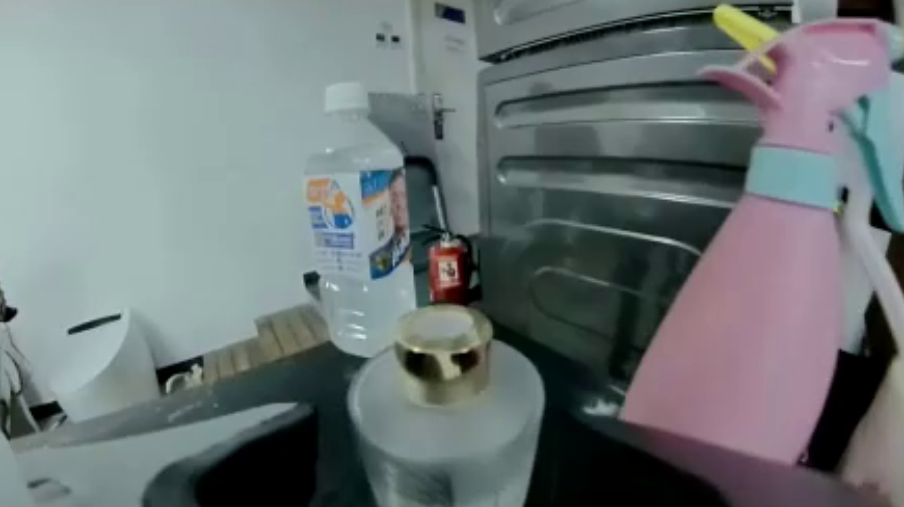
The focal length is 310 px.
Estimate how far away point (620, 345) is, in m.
0.438
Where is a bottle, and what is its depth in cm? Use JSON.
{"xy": [354, 177], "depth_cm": 19.6}
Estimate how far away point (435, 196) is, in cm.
206.0
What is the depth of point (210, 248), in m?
1.529
